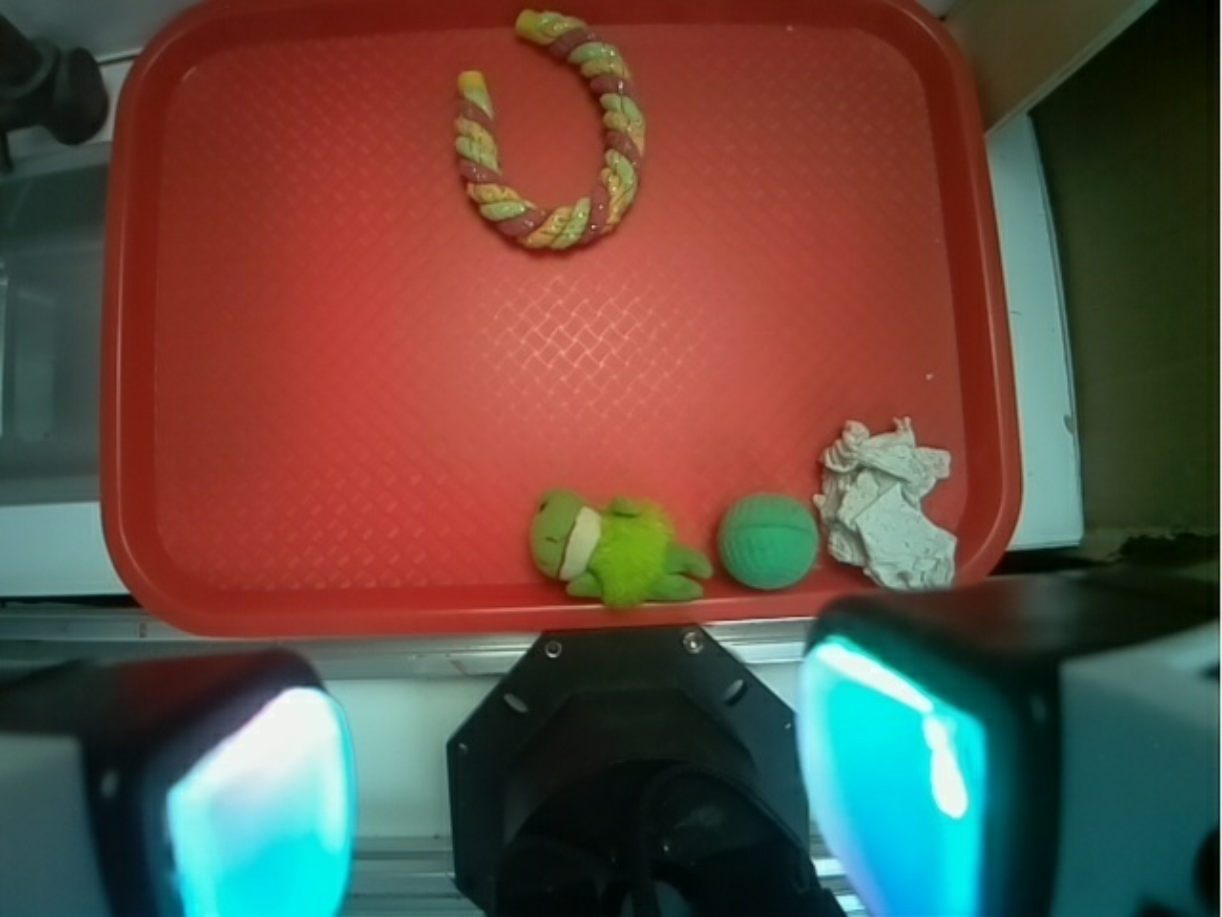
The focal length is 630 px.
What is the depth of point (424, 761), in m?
0.274
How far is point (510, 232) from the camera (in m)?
0.279
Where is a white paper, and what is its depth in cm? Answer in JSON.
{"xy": [884, 501], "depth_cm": 25.0}
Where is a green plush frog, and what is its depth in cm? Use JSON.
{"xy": [611, 551], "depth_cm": 25.1}
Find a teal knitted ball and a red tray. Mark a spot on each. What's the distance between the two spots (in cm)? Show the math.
Teal knitted ball: at (766, 537), depth ~ 25.3 cm
Red tray: at (306, 383), depth ~ 27.9 cm
Difference across the image ~ 20.8 cm
Depth difference = 27.9 - 25.3 = 2.6 cm
Total distance = sqrt(difference across the image**2 + depth difference**2) = sqrt(20.8**2 + 2.6**2) = 21.0 cm
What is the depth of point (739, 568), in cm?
25.6
